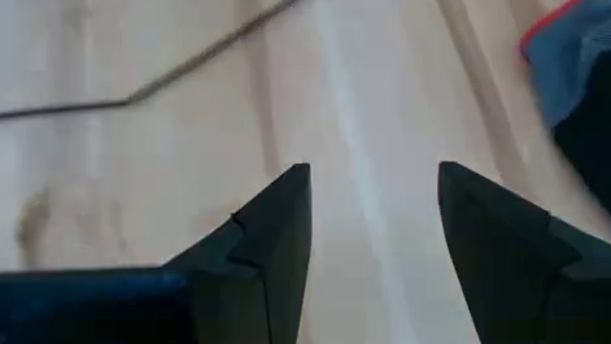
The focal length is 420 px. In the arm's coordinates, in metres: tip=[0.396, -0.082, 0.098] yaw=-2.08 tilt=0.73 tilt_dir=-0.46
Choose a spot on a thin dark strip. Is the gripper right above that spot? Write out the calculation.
Thin dark strip: at (108, 104)
Where the gripper would land: (372, 229)
Offset right in the image ≈ -0.145 m
Offset up in the image ≈ 0.068 m
Image right, in the arm's axes = (cos(yaw), sin(yaw)) = (cos(-2.08), sin(-2.08)) = (-0.487, -0.873)
Image up, in the arm's axes = (-sin(yaw), cos(yaw)) = (0.873, -0.487)
Move = offset right × image right + offset up × image up = -0.145 × (-0.487, -0.873) + 0.068 × (0.873, -0.487) = (0.130, 0.093) m
New position = tip + move = (0.396, -0.082) + (0.130, 0.093) = (0.526, 0.011) m
Length of the move = √(0.130² + 0.093²) = 0.160 m
Lined up (within 0.02 m)? 0.160 ≥ 0.02, so no
